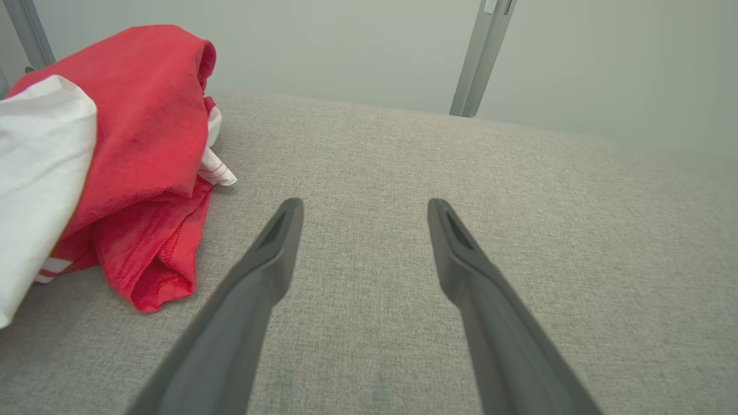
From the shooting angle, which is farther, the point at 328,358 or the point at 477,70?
the point at 477,70

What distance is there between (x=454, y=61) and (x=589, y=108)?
1.167ft

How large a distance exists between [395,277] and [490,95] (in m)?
0.667

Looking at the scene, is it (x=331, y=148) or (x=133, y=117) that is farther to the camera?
(x=331, y=148)

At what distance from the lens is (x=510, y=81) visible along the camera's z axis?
70.7 cm

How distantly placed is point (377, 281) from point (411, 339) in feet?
0.131

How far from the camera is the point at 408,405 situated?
15.8 centimetres

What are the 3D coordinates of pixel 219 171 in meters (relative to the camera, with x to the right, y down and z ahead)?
(-0.113, -0.027, 0.228)

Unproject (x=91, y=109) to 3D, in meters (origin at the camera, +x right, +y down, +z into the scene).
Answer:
(-0.153, -0.054, 0.158)

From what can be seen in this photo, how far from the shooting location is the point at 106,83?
183 millimetres

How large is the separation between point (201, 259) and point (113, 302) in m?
0.051

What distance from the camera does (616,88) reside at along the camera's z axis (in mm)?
702

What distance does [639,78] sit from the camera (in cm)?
68.5

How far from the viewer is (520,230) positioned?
9.89 inches

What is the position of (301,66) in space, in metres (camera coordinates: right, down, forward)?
(-0.153, -0.320, 0.682)

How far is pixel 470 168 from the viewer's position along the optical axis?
313mm

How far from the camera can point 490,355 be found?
0.215ft

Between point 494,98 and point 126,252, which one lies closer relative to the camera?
point 126,252

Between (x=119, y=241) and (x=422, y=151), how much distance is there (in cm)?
26.6

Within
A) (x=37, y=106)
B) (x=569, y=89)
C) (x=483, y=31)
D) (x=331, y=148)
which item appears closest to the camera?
(x=37, y=106)

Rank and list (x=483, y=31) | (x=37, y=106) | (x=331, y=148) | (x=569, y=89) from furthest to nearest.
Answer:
(x=569, y=89) > (x=483, y=31) > (x=331, y=148) > (x=37, y=106)

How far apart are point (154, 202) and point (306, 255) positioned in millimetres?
103

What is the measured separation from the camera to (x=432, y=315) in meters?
0.192
